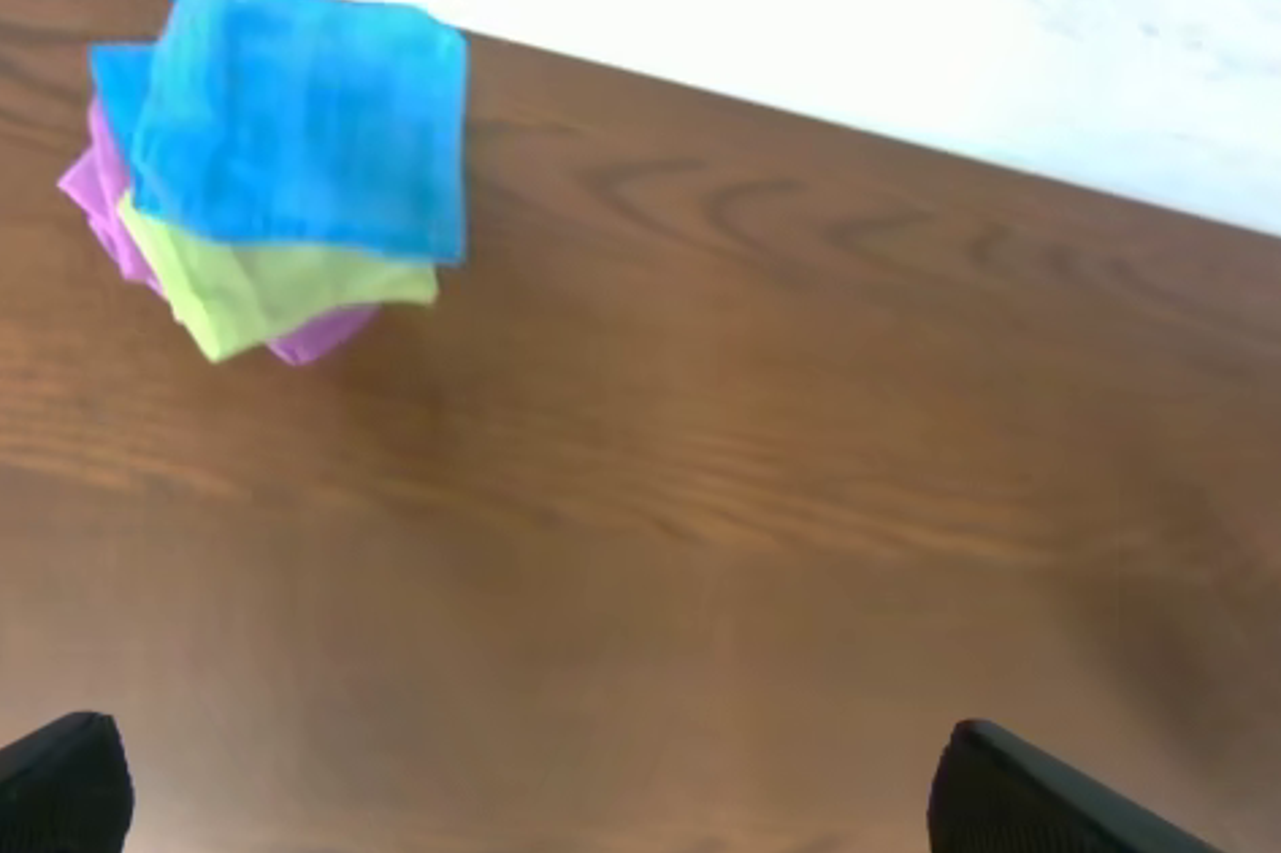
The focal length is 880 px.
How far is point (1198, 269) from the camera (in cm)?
79.8
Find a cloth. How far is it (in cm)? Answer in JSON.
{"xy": [293, 147], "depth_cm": 42.2}
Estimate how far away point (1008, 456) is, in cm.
66.5
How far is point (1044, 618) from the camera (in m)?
0.63
